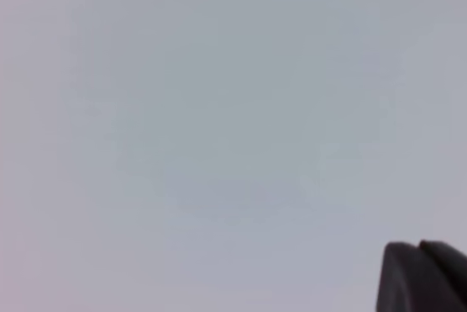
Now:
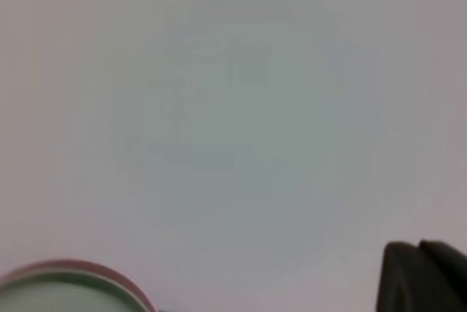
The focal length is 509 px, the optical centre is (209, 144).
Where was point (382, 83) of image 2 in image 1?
[350, 180]
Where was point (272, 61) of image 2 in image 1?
[245, 182]
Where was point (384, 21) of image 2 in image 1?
[334, 126]
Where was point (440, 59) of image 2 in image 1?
[395, 148]
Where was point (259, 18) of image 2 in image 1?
[223, 147]
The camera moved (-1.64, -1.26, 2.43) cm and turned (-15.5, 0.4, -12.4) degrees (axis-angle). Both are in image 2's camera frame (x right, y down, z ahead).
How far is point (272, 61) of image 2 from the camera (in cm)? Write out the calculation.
In image 1: (245, 182)
Lens distortion: small
Corrected for the turn = (245, 182) rotated by (15.5, -0.4, 12.4) degrees = (248, 51)
Disparity in x = 248 - 272 = -24 px
Pixels from centre = 248 - 209 = 39 px
Depth = (focal length · move right - pixels from centre · move ahead) / disparity = (509 · (-1.64) - 39 · 2.43) / (-24) = (-834.76 - 94.77) / (-24) = -929.53 / (-24) = 38.7 cm
